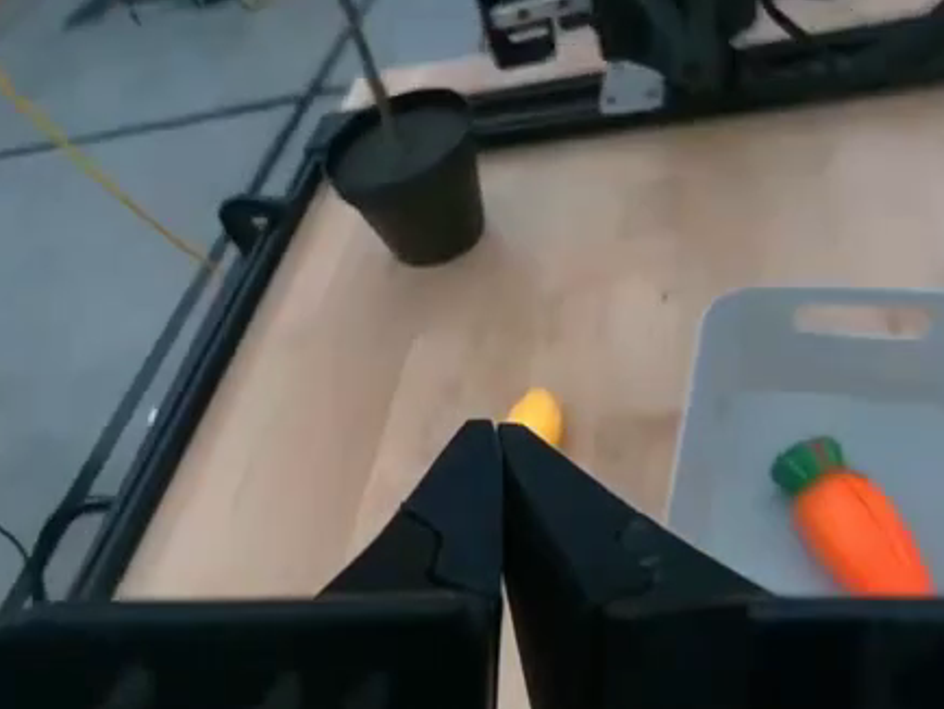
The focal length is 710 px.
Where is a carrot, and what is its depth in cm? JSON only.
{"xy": [851, 527], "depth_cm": 29.8}
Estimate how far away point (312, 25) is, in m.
3.117
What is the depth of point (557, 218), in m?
0.540
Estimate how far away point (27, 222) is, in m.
2.814
